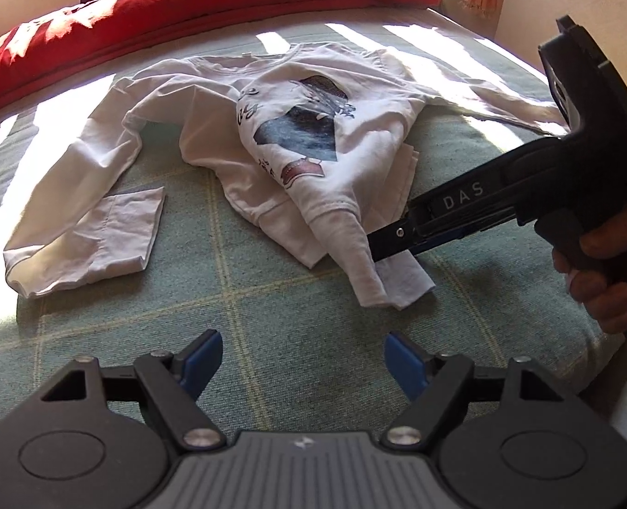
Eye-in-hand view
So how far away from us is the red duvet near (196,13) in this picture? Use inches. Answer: Close to 23.2 inches.
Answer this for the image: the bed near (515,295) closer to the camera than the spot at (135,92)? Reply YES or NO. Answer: YES
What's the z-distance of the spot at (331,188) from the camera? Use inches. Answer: About 8.2 inches from the camera.
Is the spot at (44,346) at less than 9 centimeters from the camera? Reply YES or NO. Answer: NO
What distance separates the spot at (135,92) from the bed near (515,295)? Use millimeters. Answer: About 454 millimeters, straight-line.
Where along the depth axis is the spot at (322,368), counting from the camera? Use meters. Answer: Depth: 0.199 meters.
